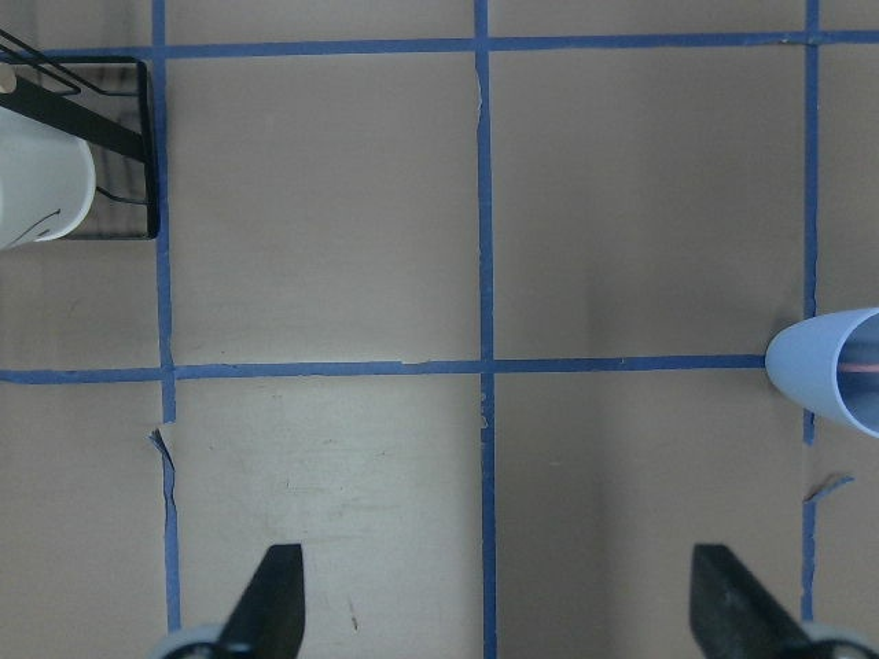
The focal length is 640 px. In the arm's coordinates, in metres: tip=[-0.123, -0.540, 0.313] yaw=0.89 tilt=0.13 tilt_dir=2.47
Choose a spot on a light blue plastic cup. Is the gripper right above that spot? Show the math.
Light blue plastic cup: pixel (806, 353)
Going straight down, the gripper lands at: (464, 415)
Gap right in the image ≈ 0.218 m
Gap up in the image ≈ 0.044 m
Image right, in the arm's axes = (cos(yaw), sin(yaw)) = (cos(0.89), sin(0.89)) = (0.629, 0.777)
Image up, in the arm's axes = (-sin(yaw), cos(yaw)) = (-0.777, 0.629)
Move = gap right * image right + gap up * image up = 0.218 * (0.629, 0.777) + 0.044 * (-0.777, 0.629) = (0.103, 0.197) m
New position = tip + move = (-0.123, -0.540) + (0.103, 0.197) = (-0.020, -0.343) m
Distance to move = sqrt(0.103^2 + 0.197^2) = 0.222 m
Lined up (within 0.02 m)? 0.222 >= 0.02, so no
